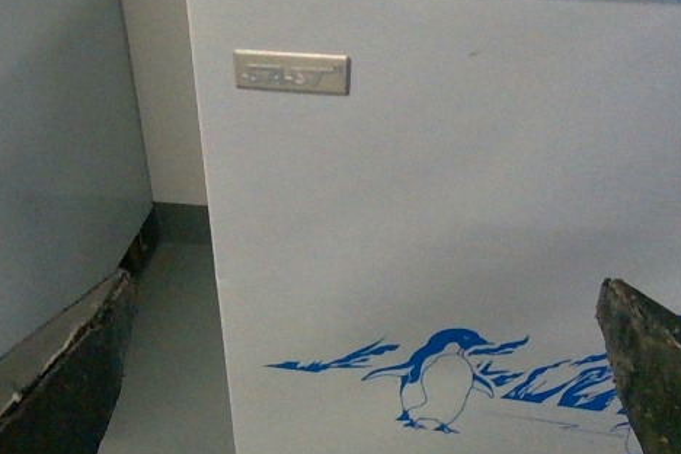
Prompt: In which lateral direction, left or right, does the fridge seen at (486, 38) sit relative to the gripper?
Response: right

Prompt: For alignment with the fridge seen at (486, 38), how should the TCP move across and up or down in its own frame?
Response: right by 8.9 cm; down by 2.8 cm

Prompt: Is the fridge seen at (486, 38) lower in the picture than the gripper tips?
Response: no

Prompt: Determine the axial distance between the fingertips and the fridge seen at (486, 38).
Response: 24.3 cm

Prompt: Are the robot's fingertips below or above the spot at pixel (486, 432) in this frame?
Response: above

